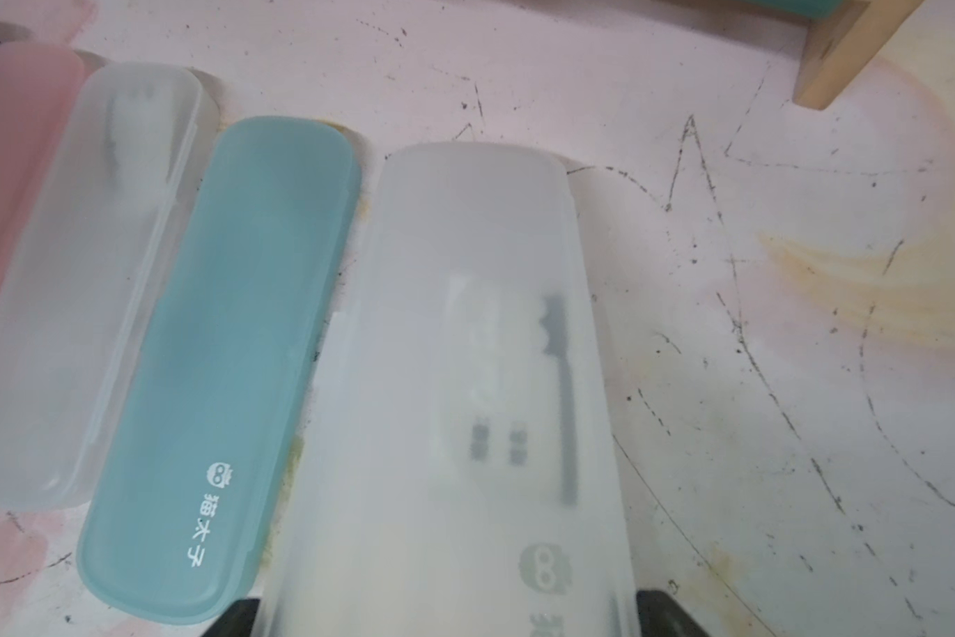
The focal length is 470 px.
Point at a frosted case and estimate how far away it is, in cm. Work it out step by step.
Pixel: (53, 366)
Opposite edges: (3, 507), (156, 64)
Size in pixels = √((156 - 3)² + (507 - 64)²) = 469 px
Actual size ≈ 21.8 cm
Depth = focal length × actual size / size in pixels = 470 × 21.8 / 469 = 21.8 cm
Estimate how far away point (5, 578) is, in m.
0.21
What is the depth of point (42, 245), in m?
0.23
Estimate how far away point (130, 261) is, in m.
0.23
